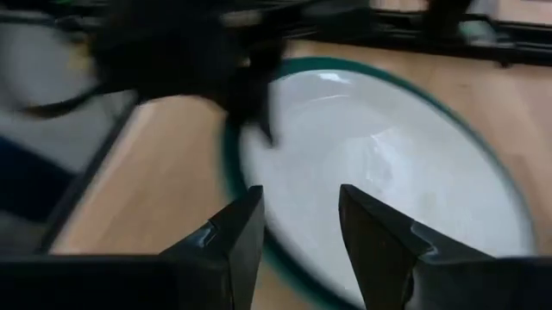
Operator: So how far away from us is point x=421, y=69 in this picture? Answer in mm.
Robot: 382 millimetres.
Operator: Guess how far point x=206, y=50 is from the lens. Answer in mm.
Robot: 108 millimetres.
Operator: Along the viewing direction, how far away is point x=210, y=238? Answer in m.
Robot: 0.066 metres.
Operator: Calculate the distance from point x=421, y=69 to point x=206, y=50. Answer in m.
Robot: 0.364 metres.
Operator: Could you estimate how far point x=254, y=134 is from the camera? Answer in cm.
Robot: 21.2 centimetres.
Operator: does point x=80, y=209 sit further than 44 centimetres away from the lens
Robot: Nope.
